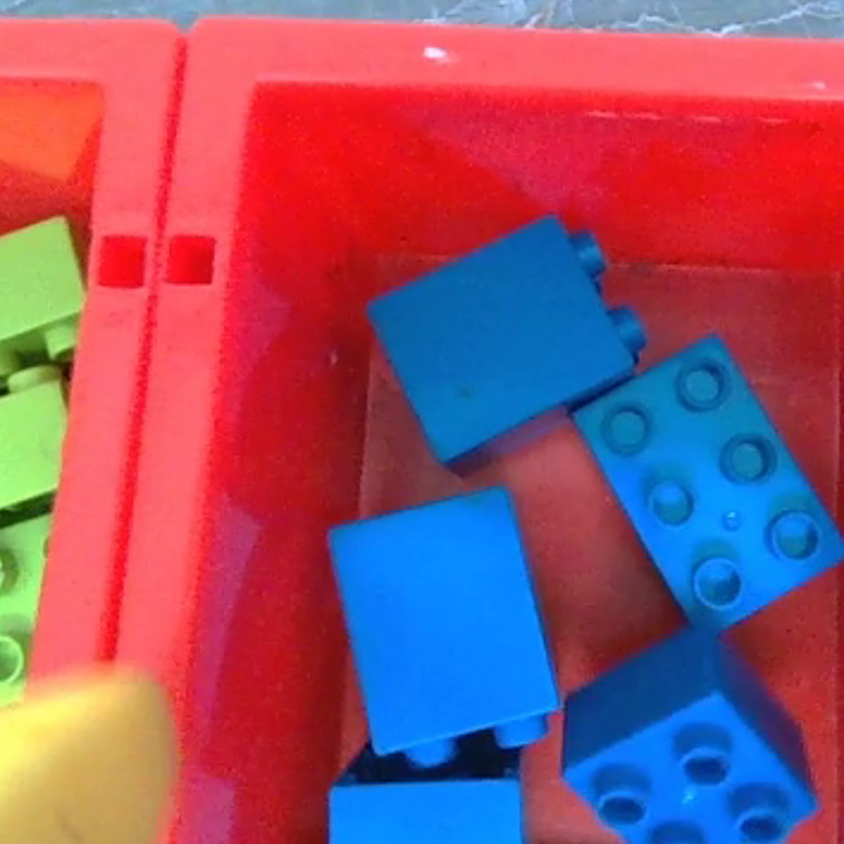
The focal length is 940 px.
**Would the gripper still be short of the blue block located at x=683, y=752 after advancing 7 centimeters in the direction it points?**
No

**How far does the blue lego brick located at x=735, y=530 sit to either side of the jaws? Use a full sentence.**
The lateral offset of the blue lego brick located at x=735, y=530 from the gripper fingertips is 3.2 centimeters to the right.

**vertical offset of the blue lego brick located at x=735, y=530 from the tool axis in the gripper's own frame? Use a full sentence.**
The up/down move of the end effector in its own frame that lines it up with the blue lego brick located at x=735, y=530 is 2.7 centimeters down.

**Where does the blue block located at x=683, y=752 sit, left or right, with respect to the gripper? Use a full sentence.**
The side of the gripper that the blue block located at x=683, y=752 is on is the right.

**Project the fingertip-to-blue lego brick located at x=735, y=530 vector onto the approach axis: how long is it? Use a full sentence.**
The remaining forward travel before the fingers are even with the blue lego brick located at x=735, y=530 is 7.2 centimeters.

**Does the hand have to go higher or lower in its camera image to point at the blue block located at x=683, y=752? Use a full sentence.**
For the jaws to point directly at the blue block located at x=683, y=752, the camera frame direction is down.

